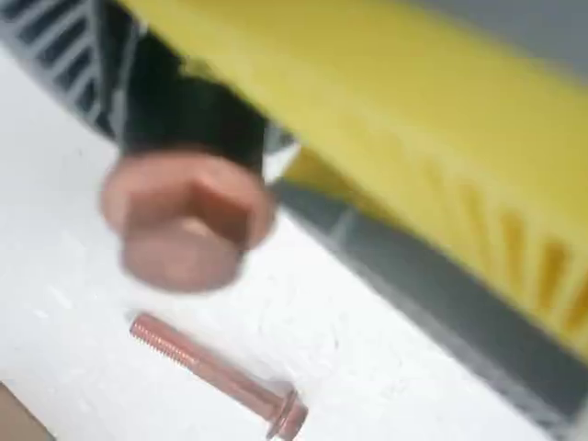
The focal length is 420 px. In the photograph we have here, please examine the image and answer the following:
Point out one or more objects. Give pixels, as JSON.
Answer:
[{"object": "white mat", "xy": [84, 304]}]

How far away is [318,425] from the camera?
8.68 inches

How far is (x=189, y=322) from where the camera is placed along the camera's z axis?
0.24 meters

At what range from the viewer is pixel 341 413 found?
222mm
